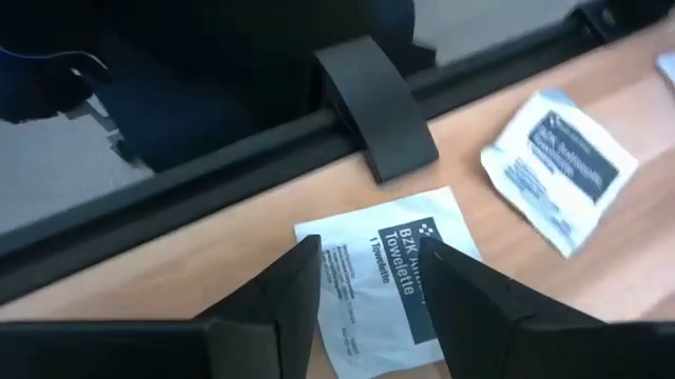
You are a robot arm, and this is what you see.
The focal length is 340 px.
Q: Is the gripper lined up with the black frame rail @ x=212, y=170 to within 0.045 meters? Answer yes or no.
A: No
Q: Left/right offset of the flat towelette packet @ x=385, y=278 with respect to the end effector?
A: The sideways correction needed to align the end effector with the flat towelette packet @ x=385, y=278 is 0.004 meters to the right.
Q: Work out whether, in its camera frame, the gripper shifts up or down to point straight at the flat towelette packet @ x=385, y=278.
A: For the jaws to point directly at the flat towelette packet @ x=385, y=278, the camera frame direction is down.
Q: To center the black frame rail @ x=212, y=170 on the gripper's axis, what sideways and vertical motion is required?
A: The sideways and vertical offset from the gripper's axis to the black frame rail @ x=212, y=170 is 0.054 meters to the left and 0.022 meters up.
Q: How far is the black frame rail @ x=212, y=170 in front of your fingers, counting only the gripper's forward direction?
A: The forward distance from the fingertips along the approach axis to the black frame rail @ x=212, y=170 is 0.016 meters.
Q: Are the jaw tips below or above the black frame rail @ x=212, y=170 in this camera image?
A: The jaw tips appear below the black frame rail @ x=212, y=170 in the camera image.
